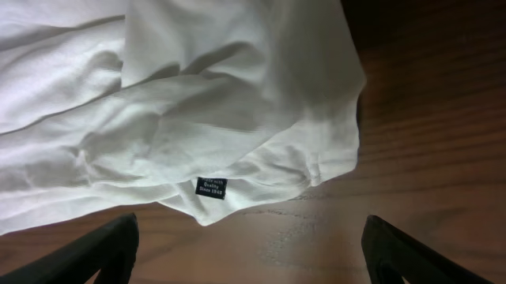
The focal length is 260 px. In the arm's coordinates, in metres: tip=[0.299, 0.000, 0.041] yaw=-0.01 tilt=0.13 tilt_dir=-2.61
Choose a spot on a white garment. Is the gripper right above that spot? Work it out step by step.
White garment: at (166, 91)
Going straight down, the gripper lands at: (259, 178)
Offset right in the image ≈ -0.040 m
Offset up in the image ≈ 0.042 m
Image right, in the arm's axes = (cos(yaw), sin(yaw)) = (cos(-0.01), sin(-0.01)) = (1.000, -0.010)
Image up, in the arm's axes = (-sin(yaw), cos(yaw)) = (0.010, 1.000)
Move = offset right * image right + offset up * image up = -0.040 * (1.000, -0.010) + 0.042 * (0.010, 1.000) = (-0.040, 0.042) m
Goal = tip + move = (0.299, 0.000) + (-0.040, 0.042) = (0.259, 0.042) m
Distance to move = sqrt((-0.040)^2 + 0.042^2) = 0.058 m
Lined up (within 0.02 m)? 0.058 >= 0.02, so no
